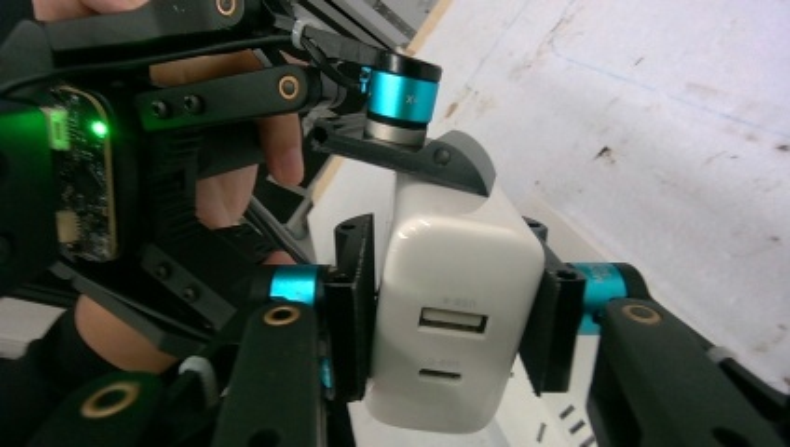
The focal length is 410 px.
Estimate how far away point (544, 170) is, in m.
0.254
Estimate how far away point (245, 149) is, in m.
0.158
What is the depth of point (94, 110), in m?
0.103
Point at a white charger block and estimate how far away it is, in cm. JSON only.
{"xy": [463, 274], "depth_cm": 7.3}
